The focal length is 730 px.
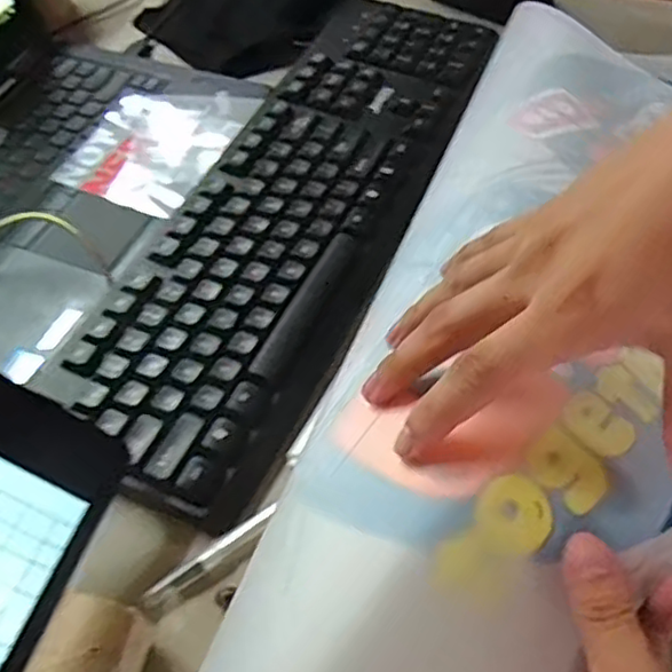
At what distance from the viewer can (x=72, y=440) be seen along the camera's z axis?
34.4cm

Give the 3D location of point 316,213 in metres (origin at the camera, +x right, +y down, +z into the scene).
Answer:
(-0.012, -0.077, 0.458)

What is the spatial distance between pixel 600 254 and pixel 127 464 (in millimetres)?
241

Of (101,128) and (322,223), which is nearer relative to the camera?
(322,223)

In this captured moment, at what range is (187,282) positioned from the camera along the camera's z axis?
43.2cm

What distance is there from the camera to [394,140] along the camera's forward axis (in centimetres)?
49.8

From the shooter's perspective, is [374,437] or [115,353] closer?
[374,437]

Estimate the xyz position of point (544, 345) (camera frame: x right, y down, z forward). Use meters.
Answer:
(0.070, 0.003, 0.243)

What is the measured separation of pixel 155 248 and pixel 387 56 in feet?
0.77

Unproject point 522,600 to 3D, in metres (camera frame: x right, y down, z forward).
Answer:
(0.065, 0.091, 0.249)

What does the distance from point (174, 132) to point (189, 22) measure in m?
0.15

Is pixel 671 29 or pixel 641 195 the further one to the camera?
pixel 671 29

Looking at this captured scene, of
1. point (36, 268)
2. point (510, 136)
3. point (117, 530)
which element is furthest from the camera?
point (36, 268)

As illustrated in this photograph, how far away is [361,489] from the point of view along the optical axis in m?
0.28

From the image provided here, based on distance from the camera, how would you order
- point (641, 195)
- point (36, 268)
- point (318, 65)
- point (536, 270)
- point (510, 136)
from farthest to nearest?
point (318, 65)
point (36, 268)
point (510, 136)
point (536, 270)
point (641, 195)

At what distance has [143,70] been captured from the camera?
58.8 centimetres

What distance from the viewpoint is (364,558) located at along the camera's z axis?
25.6 centimetres

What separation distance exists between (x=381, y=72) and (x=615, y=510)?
0.39 meters

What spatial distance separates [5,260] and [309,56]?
262mm

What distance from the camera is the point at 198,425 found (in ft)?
1.25

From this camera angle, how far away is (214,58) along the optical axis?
59.3 centimetres

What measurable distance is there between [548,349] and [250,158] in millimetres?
302

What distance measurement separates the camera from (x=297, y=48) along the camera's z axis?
1.902 ft
